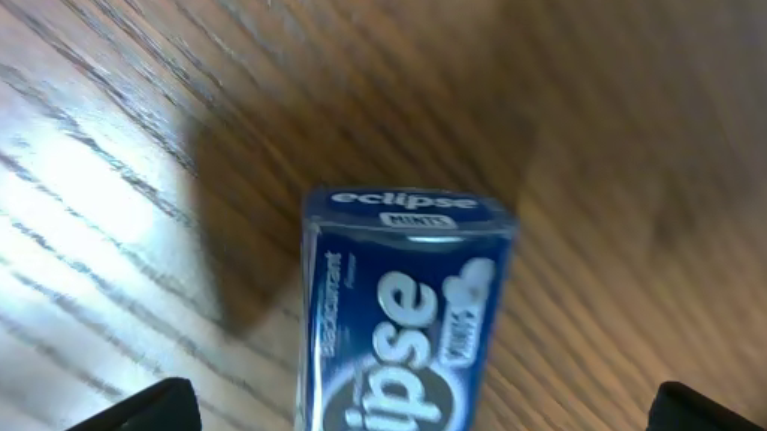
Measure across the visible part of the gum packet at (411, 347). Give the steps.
Physical size ≈ 3.5 cm
Edges: (302, 343), (486, 351)
Size in the image = sqrt((486 - 302)^2 + (351 - 343)^2) = 184 px
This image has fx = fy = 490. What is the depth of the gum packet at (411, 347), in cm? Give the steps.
Depth = focal length * physical size / size in the image = 490 * 3.5 / 184 = 9.3 cm
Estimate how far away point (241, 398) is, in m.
0.116
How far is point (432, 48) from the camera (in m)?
0.095
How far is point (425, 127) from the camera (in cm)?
10.0
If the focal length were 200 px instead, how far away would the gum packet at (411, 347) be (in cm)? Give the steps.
Depth = focal length * physical size / size in the image = 200 * 3.5 / 184 = 3.8 cm
